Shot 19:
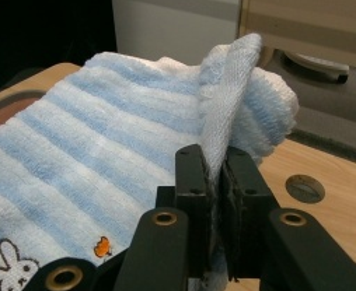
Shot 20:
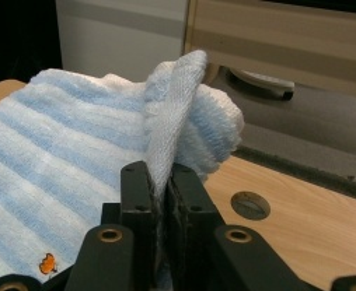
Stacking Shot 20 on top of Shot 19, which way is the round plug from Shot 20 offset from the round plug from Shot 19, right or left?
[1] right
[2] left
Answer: 2
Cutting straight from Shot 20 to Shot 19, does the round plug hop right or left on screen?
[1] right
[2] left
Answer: 1
